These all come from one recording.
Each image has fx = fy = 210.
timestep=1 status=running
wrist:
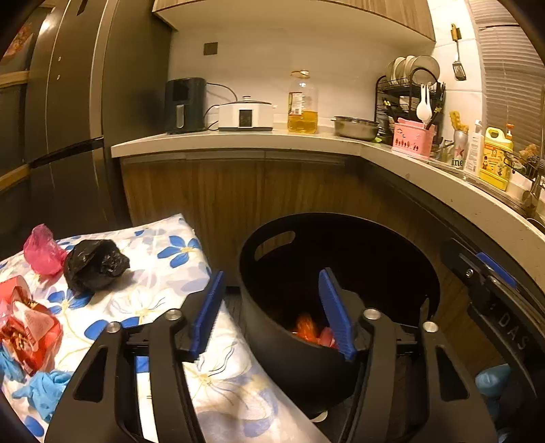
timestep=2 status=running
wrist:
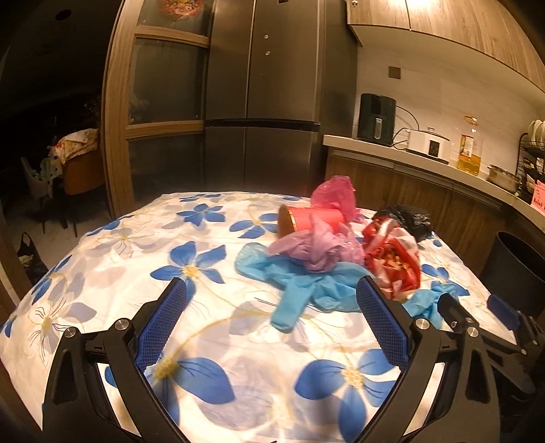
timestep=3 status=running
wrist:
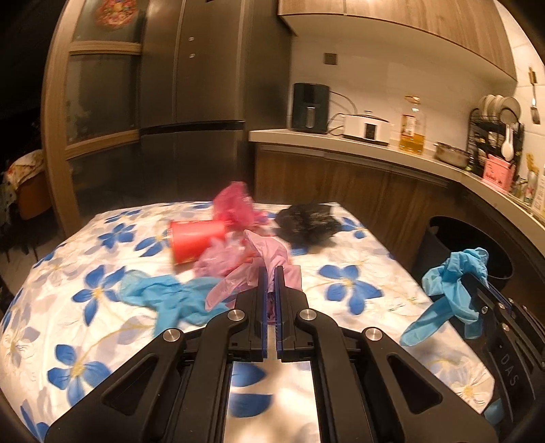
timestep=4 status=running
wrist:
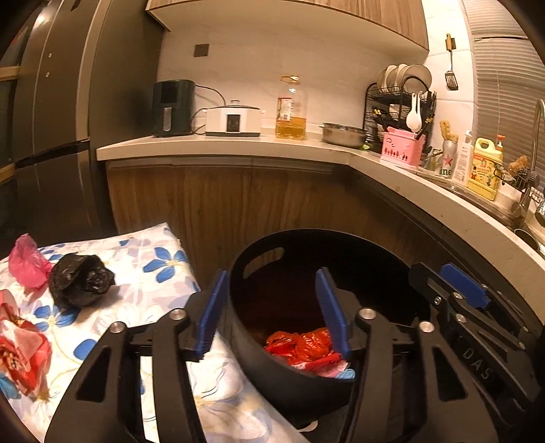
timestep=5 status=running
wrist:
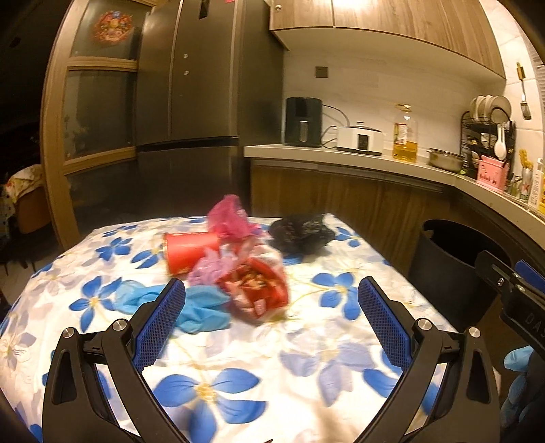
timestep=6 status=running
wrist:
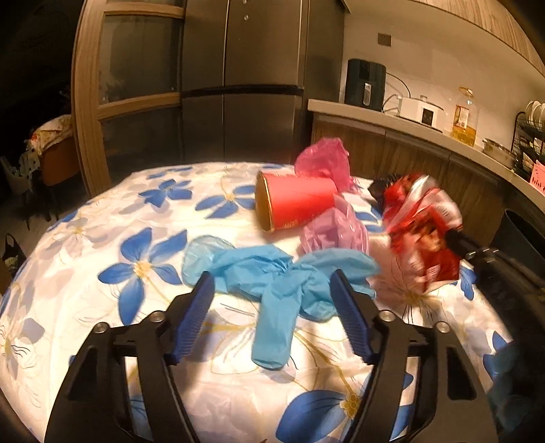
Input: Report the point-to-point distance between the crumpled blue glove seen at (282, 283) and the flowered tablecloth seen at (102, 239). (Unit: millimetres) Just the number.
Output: 204
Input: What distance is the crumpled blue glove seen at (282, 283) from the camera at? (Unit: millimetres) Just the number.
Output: 152
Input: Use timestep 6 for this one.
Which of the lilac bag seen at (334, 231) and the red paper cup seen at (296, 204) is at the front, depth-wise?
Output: lilac bag
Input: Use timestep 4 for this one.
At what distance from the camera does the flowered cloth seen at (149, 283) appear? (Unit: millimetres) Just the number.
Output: 280
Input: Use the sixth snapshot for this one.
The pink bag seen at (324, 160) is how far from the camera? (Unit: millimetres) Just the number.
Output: 303
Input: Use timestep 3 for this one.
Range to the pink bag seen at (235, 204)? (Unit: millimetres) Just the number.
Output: 366
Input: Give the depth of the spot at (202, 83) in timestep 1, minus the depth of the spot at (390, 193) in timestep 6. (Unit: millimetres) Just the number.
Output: 727
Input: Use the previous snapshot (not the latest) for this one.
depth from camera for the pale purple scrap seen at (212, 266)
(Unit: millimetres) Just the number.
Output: 243
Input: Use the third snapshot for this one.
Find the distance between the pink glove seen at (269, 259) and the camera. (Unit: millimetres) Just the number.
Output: 132
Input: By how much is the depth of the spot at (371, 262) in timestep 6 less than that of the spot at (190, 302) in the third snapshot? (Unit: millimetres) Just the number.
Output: 64
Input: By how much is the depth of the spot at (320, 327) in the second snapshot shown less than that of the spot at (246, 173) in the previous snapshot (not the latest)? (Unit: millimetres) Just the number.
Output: 830
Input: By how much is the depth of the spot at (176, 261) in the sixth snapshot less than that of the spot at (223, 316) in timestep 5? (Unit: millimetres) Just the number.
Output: 40
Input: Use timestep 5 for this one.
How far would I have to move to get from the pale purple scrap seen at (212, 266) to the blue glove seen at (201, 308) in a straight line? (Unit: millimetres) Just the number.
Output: 54
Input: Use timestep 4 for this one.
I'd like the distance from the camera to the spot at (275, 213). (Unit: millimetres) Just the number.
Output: 797
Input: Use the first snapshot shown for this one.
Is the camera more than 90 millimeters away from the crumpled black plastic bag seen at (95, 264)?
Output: Yes.
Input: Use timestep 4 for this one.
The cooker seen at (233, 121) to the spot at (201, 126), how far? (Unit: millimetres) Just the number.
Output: 333
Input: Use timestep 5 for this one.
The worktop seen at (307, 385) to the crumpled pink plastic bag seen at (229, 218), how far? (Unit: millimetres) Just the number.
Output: 288
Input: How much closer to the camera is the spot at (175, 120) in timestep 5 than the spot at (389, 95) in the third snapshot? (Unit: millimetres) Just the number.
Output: 152
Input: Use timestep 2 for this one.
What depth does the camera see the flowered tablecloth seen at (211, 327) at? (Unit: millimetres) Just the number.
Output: 162
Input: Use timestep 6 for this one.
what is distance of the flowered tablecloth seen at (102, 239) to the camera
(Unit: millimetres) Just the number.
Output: 183
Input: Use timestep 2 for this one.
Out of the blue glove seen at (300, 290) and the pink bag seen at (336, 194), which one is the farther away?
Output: pink bag
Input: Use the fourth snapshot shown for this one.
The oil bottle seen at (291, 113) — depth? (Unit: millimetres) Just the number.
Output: 929
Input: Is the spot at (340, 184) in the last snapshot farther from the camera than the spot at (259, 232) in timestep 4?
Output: No.
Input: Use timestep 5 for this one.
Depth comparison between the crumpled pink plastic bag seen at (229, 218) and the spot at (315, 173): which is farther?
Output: spot at (315, 173)
